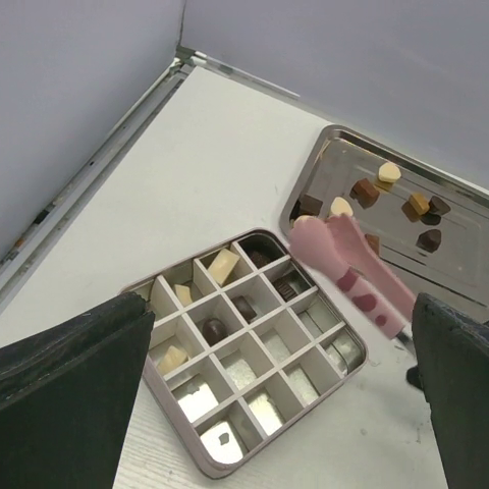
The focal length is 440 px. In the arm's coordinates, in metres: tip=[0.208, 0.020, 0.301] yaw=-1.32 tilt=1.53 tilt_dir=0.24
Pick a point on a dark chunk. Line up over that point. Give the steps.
Dark chunk: pixel (241, 305)
Spot straight below the gripper: (186, 466)
Offset right in the image ≈ 0.029 m
Offset up in the image ≈ 0.143 m
Image right, in the arm's axes = (cos(yaw), sin(yaw)) = (cos(-1.32), sin(-1.32)) = (0.248, -0.969)
Image up, in the arm's axes = (-sin(yaw), cos(yaw)) = (0.969, 0.248)
Move = offset right × image right + offset up × image up = 0.029 × (0.248, -0.969) + 0.143 × (0.969, 0.248) = (0.146, 0.007) m
New position = tip + move = (0.208, 0.020) + (0.146, 0.007) = (0.354, 0.027) m
Distance to move = √(0.146² + 0.007²) = 0.146 m
Lined up before the move (within 0.02 m)? 0.146 ≥ 0.02, so no
